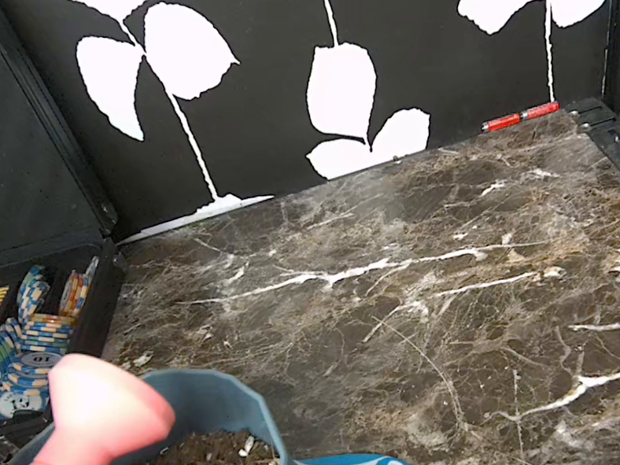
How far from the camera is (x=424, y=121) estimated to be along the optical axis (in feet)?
1.950

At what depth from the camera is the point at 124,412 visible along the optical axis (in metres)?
0.219

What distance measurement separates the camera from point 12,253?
0.576 metres

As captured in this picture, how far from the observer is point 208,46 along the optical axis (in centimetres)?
54.8

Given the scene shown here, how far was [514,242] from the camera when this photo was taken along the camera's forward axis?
42.7cm

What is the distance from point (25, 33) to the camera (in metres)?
0.540

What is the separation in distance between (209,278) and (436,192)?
0.745 feet

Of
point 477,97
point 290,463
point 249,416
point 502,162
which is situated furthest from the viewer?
point 477,97

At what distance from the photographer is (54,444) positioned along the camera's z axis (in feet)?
0.712

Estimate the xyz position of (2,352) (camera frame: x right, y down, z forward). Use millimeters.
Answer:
(-240, 94, 468)

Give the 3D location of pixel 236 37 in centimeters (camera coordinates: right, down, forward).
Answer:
(-6.1, -16.3, 54.5)

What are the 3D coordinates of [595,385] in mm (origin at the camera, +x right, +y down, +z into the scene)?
(184, 91, 307)

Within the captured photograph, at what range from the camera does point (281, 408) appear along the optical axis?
1.245 feet

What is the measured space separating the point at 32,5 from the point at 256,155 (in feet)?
0.690

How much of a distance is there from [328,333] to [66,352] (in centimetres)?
20.7

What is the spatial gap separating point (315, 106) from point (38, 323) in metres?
0.314

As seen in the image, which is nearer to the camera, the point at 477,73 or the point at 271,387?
the point at 271,387

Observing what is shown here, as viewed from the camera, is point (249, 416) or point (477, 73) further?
point (477, 73)

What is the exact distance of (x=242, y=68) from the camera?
1.838ft

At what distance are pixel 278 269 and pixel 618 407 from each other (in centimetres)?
30.8

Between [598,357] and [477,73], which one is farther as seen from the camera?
[477,73]

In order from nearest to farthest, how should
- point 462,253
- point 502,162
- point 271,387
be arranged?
point 271,387, point 462,253, point 502,162

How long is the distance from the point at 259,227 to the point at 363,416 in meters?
0.251
